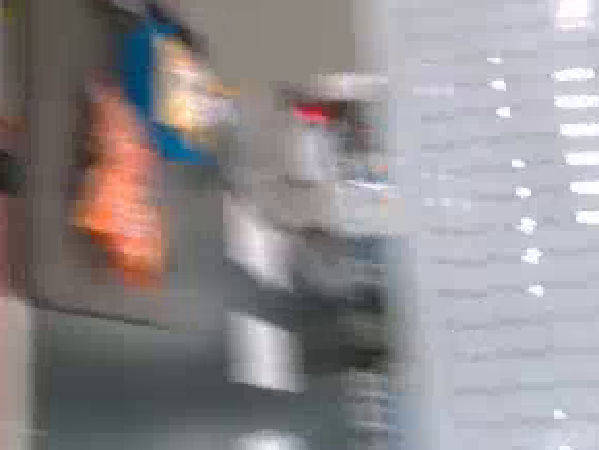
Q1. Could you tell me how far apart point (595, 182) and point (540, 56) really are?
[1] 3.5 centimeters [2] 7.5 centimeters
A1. 2

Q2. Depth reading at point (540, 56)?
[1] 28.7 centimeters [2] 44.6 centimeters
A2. 2

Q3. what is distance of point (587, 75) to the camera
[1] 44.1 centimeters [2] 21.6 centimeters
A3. 1

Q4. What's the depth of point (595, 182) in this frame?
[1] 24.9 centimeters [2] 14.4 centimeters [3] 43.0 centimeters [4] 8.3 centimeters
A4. 3

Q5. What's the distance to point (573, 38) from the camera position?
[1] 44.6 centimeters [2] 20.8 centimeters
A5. 1

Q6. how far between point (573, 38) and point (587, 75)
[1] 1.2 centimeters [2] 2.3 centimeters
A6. 2

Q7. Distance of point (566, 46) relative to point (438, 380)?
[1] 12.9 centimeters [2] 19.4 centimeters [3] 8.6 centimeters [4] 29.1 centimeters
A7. 2

